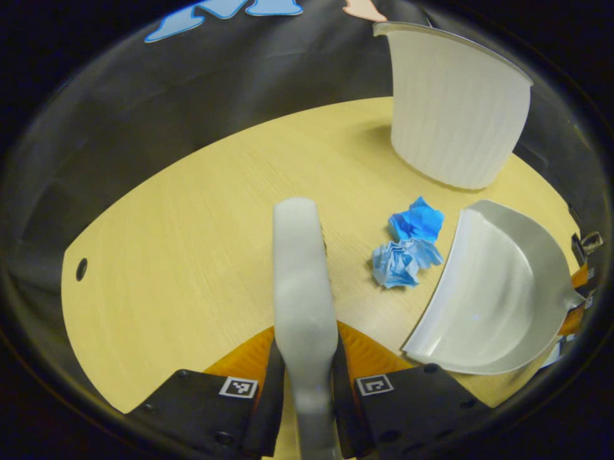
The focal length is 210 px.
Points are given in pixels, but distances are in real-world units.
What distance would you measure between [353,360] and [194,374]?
7.9 centimetres

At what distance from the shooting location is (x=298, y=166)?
27.9 centimetres

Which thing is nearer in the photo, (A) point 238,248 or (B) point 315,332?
(B) point 315,332

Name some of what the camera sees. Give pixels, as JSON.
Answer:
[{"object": "white ribbed garbage bin", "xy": [451, 108]}, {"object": "pale grey small broom", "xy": [300, 275]}, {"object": "wooden desktop", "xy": [183, 256]}]

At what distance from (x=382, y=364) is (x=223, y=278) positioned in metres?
0.17

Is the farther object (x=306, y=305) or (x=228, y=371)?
(x=306, y=305)

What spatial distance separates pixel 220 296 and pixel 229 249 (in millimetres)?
58

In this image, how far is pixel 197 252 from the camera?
0.21 metres

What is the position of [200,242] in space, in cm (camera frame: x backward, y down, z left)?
(-21.7, 1.6, 12.5)

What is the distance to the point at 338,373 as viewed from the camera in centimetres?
7.4

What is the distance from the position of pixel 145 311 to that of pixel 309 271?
0.708 ft

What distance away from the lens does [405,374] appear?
59 mm

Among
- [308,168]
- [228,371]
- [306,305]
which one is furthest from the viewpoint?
[308,168]

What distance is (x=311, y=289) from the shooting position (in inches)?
4.42

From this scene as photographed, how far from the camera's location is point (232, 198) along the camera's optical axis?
0.829 ft

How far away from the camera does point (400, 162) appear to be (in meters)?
0.28

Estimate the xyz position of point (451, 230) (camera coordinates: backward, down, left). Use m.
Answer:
(-0.206, -0.001, -0.177)

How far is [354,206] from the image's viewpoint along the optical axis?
235mm
